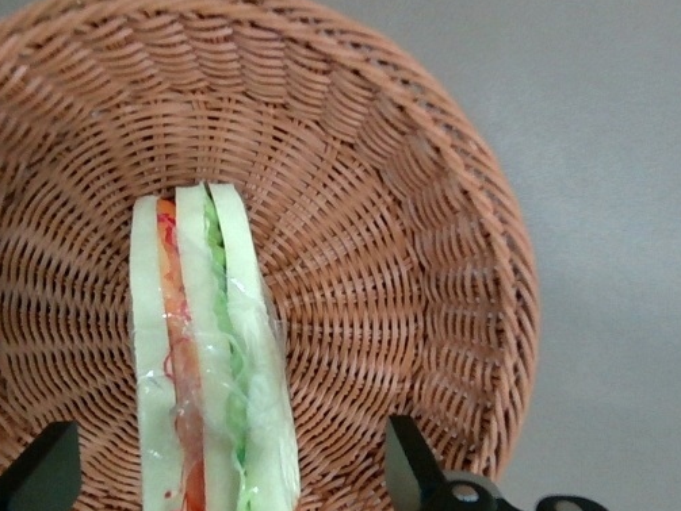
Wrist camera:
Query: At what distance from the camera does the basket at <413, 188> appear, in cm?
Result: 23.8 cm
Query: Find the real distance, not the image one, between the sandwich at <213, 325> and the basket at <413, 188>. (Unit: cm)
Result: 10.8 cm
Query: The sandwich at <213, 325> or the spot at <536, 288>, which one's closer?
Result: the sandwich at <213, 325>
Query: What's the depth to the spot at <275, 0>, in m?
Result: 0.194 m
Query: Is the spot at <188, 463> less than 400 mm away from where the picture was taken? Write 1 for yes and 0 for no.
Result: 1
